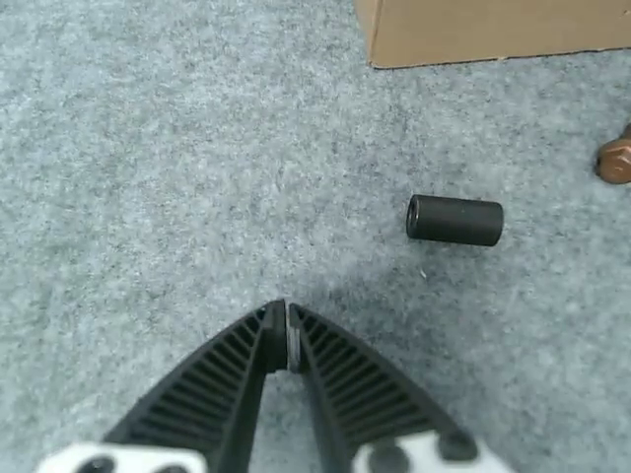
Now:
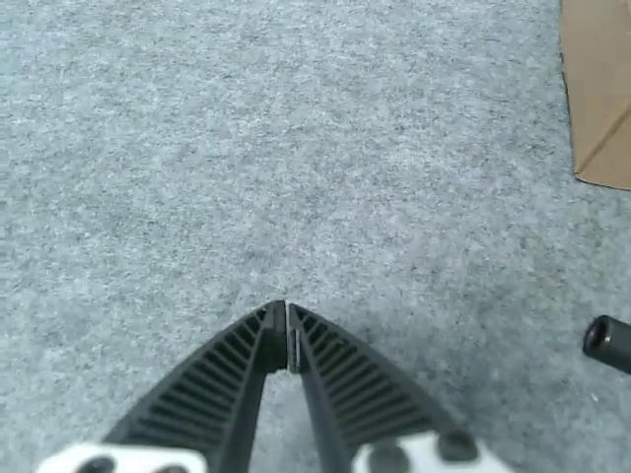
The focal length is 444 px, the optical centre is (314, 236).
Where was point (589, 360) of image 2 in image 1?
[413, 241]
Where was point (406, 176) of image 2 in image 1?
[206, 115]
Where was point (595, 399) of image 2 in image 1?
[424, 275]
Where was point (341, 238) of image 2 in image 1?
[150, 200]
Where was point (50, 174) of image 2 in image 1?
out of view
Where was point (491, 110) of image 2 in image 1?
[280, 21]
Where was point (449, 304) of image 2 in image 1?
[274, 232]
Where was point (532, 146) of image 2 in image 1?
[327, 47]
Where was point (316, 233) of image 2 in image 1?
[122, 202]
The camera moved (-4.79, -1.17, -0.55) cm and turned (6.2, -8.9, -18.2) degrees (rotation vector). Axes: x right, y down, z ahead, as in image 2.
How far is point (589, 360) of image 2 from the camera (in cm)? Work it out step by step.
In image 1: (413, 241)
Lens distortion: small
Corrected for the turn = (413, 241) rotated by (-6.2, 8.9, 18.2) degrees = (474, 334)
Disparity in x = 474 - 589 = -115 px
Pixels from centre = 474 - 314 = 160 px
Depth = (focal length · move right - pixels from centre · move ahead) / disparity = (444 · (-4.79) - 160 · (-0.55)) / (-115) = (-2126.76 - (-88)) / (-115) = -2038.76 / (-115) = 17.7 cm
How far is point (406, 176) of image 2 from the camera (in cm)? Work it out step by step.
In image 1: (206, 115)
Lens distortion: small
Corrected for the turn = (206, 115) rotated by (-6.2, 8.9, 18.2) degrees = (311, 151)
Disparity in x = 311 - 406 = -95 px
Pixels from centre = 311 - 314 = -3 px
Depth = (focal length · move right - pixels from centre · move ahead) / disparity = (444 · (-4.79) - (-3) · (-0.55)) / (-95) = (-2126.76 - 1.65) / (-95) = -2128.41 / (-95) = 22.4 cm
